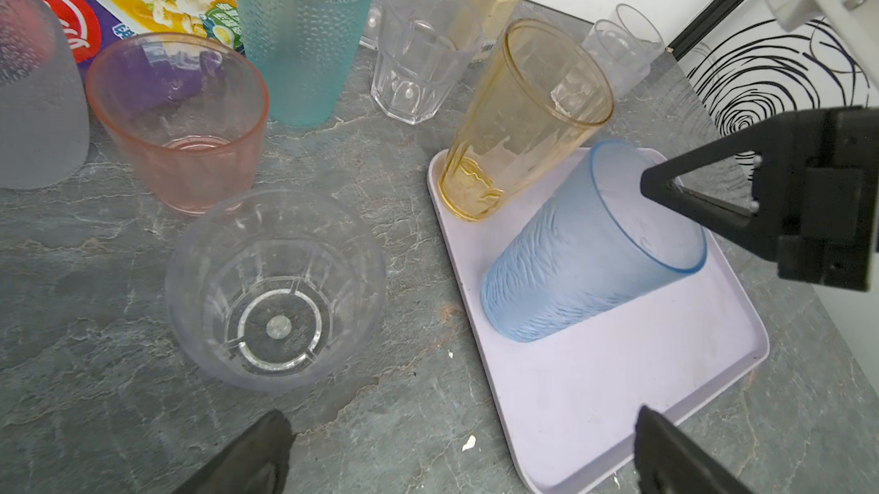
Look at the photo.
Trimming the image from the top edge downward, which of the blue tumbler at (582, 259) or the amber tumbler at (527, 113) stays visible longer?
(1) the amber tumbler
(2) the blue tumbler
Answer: (2)
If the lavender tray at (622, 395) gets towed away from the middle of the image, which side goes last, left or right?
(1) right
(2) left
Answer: (2)
